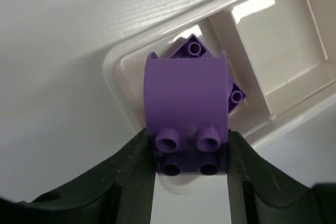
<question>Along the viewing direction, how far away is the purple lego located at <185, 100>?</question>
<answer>The estimated depth of the purple lego located at <185, 100> from the camera is 12.7 cm.</answer>
